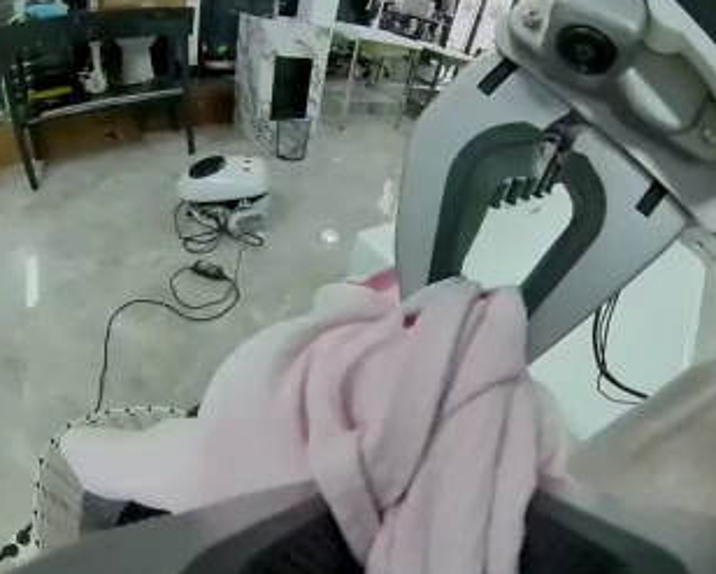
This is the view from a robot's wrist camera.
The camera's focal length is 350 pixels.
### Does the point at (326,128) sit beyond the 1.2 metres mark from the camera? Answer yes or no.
yes

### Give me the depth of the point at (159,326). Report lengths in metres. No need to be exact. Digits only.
1.2

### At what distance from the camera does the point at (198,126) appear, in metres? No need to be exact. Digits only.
2.5

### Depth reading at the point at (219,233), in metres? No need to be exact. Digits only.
1.6

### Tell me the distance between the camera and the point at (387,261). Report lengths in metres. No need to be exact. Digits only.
0.7

